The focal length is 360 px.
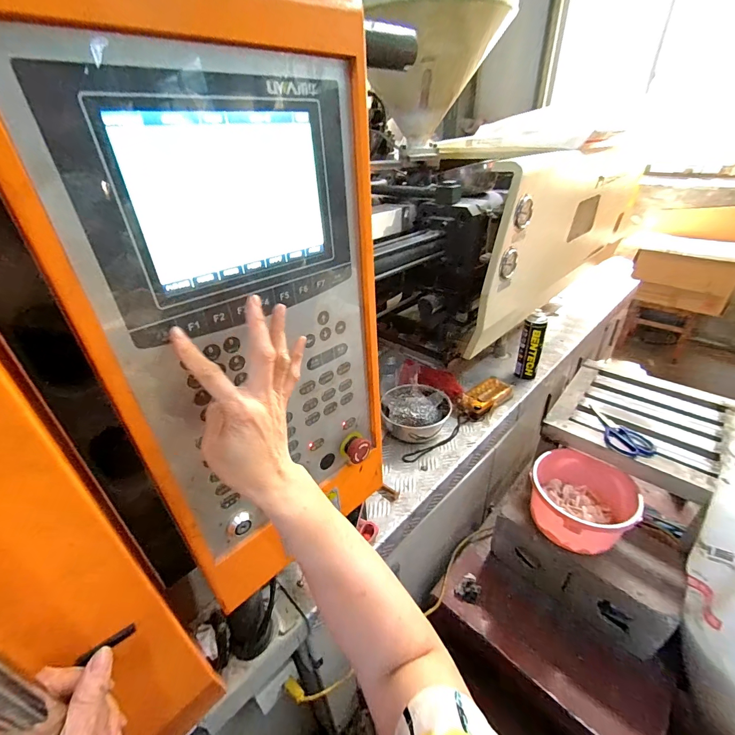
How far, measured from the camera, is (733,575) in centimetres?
64.6

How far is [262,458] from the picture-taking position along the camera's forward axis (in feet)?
0.98

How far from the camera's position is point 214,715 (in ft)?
1.69

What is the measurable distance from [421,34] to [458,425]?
0.90m

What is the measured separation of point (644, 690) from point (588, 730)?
151 mm

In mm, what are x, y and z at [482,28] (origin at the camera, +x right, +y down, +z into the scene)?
(258, -760, 814)

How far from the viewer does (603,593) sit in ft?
2.59

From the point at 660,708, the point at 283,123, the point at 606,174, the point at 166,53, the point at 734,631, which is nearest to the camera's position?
the point at 166,53

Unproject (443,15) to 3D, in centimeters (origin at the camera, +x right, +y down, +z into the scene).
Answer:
(15.9, -73.8, 76.3)

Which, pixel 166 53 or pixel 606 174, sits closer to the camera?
pixel 166 53

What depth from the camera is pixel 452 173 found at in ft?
3.30

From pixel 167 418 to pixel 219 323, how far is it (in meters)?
0.10

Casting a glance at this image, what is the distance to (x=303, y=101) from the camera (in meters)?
0.31

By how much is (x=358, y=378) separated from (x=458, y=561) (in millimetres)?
756

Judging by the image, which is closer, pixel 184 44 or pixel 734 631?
pixel 184 44

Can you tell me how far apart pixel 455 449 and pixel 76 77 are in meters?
0.86

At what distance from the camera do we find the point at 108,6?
21.2cm

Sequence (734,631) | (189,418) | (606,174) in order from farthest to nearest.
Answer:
(606,174)
(734,631)
(189,418)

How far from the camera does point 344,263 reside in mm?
400

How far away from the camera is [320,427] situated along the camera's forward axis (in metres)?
0.47

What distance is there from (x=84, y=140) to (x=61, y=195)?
0.120ft

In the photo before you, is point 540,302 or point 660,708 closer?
point 660,708

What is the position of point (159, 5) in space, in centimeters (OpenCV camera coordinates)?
(-13.0, -22.6, 22.7)
